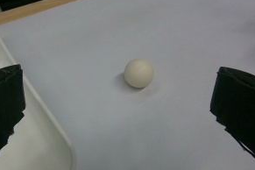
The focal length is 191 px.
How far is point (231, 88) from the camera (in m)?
0.073
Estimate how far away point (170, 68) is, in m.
0.300
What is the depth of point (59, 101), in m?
0.255
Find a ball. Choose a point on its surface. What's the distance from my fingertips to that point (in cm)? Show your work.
Where the fingertips would meet: at (116, 78), depth ≈ 11.4 cm
Ball: at (138, 73), depth ≈ 24.8 cm
Forward = object depth − fingertip depth = 24.8 − 11.4 = 13.4 cm
Right of the fingertips ≈ 4.1 cm
Down from the fingertips ≈ 0.3 cm
Distance = √(forward² + right² + down²) = √(13.4² + 4.1² + 0.3²) = 14.0 cm
